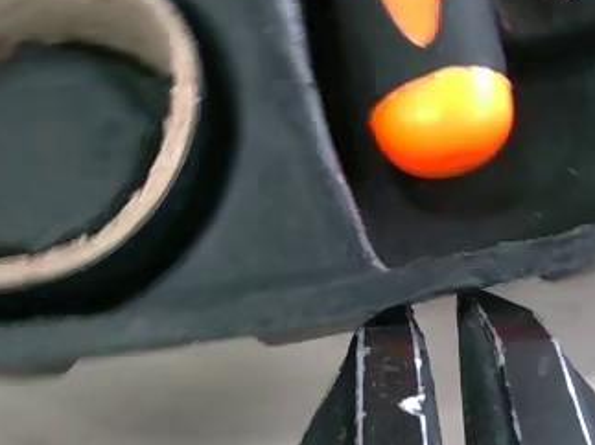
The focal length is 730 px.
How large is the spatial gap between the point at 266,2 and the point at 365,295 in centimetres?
5.1

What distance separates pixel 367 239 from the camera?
107 mm

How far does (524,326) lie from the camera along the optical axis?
82mm

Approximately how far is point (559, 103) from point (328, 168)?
0.147 ft

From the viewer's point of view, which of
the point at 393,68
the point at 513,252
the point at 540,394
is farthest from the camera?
the point at 393,68

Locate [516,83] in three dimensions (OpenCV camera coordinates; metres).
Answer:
(0.038, -0.024, 0.124)

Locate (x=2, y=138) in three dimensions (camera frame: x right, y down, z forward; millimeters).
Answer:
(-44, -12, 113)

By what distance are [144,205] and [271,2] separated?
0.132ft

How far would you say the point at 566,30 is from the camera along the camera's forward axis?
0.392 feet

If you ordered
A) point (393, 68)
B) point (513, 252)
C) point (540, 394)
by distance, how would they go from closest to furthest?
point (540, 394) → point (513, 252) → point (393, 68)

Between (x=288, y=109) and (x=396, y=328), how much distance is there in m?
0.040

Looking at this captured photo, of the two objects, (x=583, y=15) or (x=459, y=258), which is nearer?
(x=459, y=258)

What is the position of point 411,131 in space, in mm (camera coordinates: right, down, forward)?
(18, -14, 111)

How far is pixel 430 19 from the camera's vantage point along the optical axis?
0.114m

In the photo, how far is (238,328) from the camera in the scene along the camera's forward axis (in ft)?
0.306

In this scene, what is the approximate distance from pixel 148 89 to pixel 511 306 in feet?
0.209

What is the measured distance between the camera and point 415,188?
0.117m

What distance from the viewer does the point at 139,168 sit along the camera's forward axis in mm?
109

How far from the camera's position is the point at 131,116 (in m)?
0.113

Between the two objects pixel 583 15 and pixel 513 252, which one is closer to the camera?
pixel 513 252

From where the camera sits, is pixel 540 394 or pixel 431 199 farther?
pixel 431 199

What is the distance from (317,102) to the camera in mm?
112

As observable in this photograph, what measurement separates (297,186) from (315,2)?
3.5 centimetres
